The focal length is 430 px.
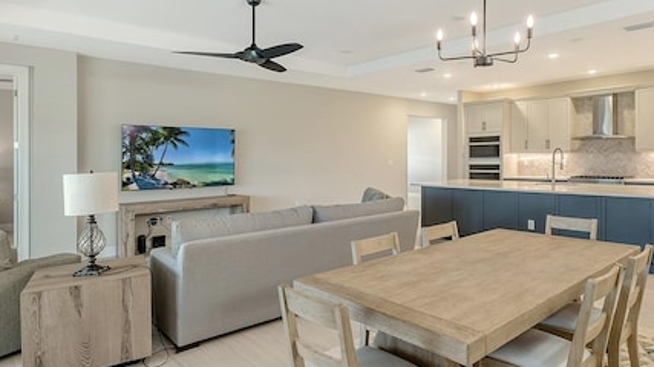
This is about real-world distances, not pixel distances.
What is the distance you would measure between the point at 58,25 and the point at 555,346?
16.6 feet

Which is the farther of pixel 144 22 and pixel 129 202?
pixel 129 202

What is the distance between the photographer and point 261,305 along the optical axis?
3348 mm

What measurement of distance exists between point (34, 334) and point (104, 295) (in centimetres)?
36

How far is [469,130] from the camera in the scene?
325 inches

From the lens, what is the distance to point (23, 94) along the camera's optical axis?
5153 millimetres

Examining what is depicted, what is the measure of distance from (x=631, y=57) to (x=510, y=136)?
2875mm

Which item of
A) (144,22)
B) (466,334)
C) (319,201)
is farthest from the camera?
(319,201)

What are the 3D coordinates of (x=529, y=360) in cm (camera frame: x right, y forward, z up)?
(85, 177, -73)

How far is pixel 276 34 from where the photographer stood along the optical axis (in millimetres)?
5004

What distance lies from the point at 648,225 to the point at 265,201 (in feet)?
17.1

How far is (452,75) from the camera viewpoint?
651 centimetres

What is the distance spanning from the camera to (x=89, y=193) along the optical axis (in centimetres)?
281

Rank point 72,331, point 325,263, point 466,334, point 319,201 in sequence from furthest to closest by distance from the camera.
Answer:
point 319,201 > point 325,263 > point 72,331 > point 466,334

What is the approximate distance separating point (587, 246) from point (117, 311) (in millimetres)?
2854

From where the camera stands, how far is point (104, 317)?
2802mm

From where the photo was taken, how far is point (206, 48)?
219 inches

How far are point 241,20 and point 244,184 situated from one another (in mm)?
2895

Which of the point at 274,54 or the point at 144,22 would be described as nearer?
the point at 274,54

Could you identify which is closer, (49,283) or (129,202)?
(49,283)

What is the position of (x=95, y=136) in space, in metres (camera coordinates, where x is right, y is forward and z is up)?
(-2.84, 5.75, 0.61)

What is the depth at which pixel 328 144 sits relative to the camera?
786 centimetres

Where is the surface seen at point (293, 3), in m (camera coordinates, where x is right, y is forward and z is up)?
(-0.30, 4.01, 1.70)
